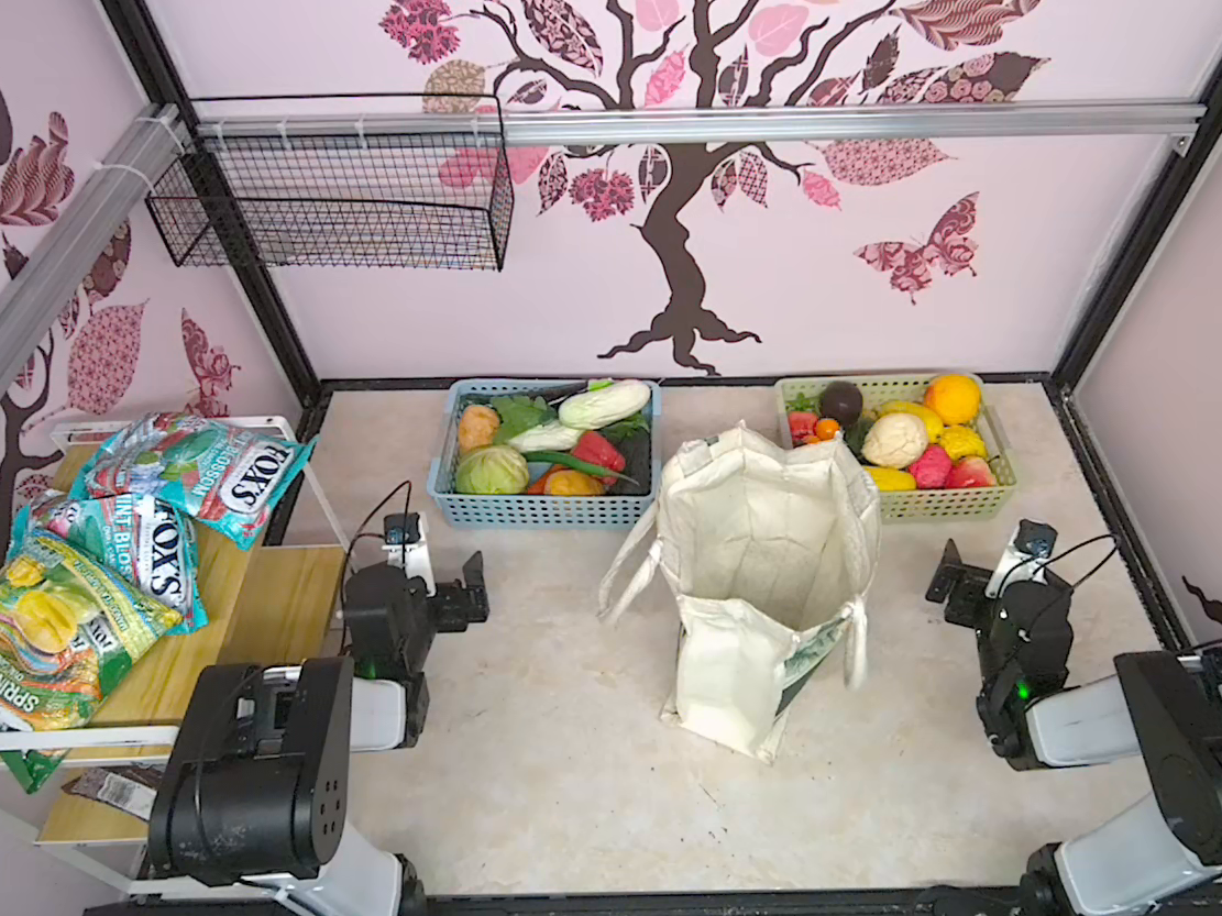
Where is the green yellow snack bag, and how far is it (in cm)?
(57, 620), 55.0 cm
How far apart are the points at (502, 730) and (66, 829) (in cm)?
39.8
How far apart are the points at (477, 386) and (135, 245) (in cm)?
43.0
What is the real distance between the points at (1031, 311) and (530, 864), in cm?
102.0
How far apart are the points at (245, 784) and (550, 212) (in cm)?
78.7
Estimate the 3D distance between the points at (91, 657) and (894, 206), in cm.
99.6
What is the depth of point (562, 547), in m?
1.047
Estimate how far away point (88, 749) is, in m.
0.550
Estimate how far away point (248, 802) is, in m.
0.455
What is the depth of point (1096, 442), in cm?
121.8
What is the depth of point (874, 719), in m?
0.903
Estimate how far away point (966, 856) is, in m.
0.813
